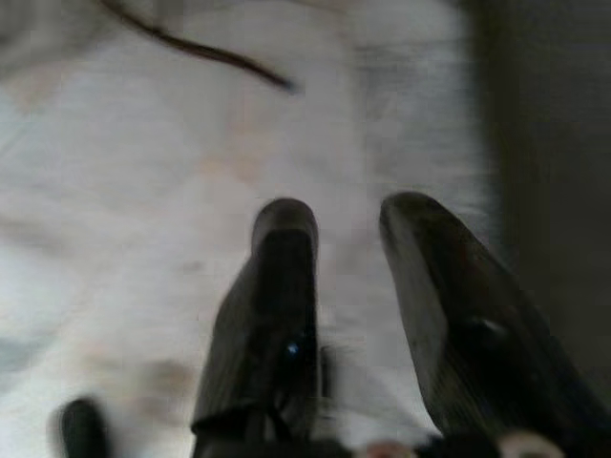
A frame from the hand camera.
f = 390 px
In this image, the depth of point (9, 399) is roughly 57.2 cm.
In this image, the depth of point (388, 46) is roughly 81.1 cm.
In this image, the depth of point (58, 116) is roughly 77.6 cm.
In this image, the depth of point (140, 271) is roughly 65.3 cm.
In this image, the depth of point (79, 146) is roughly 76.4 cm.
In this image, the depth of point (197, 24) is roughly 81.4 cm.
